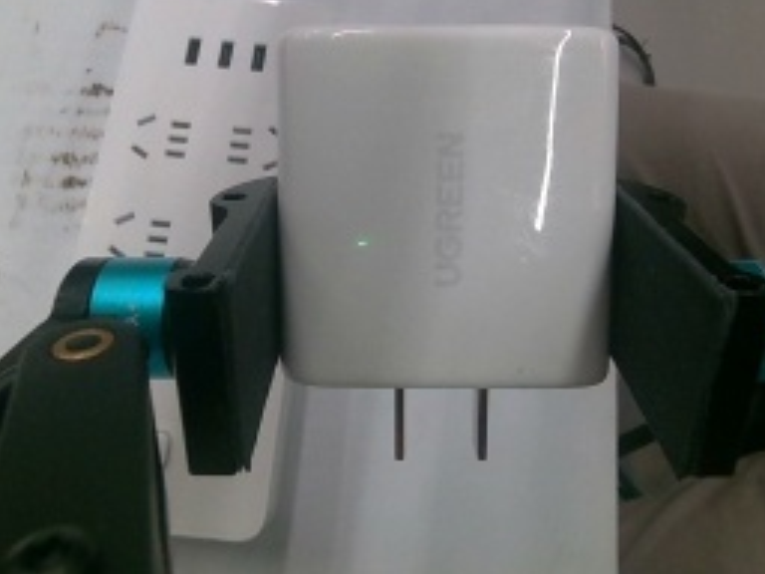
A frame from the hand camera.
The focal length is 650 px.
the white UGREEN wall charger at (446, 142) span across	4.8 centimeters.
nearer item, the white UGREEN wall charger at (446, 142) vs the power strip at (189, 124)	The white UGREEN wall charger.
